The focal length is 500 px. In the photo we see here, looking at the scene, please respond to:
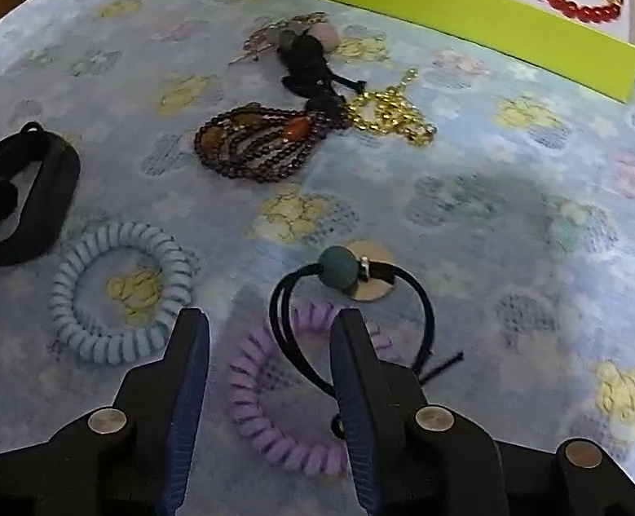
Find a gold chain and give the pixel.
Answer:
(392, 117)

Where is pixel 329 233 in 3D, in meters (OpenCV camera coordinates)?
(0.004, -0.008, 0.175)

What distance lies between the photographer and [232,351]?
15.2 centimetres

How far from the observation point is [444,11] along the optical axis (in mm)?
228

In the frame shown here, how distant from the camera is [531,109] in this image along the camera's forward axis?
0.207 m

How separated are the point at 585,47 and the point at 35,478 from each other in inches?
10.09

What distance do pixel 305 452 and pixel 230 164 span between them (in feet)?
0.366

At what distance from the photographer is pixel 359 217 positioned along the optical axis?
17.8 cm

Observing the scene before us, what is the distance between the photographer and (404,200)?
182 millimetres

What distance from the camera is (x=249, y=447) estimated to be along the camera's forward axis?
0.136m

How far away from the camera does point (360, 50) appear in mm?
232

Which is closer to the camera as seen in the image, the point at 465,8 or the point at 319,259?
the point at 319,259

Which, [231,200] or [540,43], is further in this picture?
[540,43]

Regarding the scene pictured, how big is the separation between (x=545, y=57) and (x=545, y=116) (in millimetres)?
37

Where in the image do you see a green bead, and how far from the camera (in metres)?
(339, 268), 0.155 metres

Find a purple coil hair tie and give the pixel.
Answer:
(261, 424)

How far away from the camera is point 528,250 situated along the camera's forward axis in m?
0.168

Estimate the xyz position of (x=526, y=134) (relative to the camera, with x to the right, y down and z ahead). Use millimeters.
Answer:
(91, -51, 198)

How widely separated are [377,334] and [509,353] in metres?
0.043

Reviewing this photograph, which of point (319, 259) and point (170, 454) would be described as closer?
point (170, 454)

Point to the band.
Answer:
[50, 215]
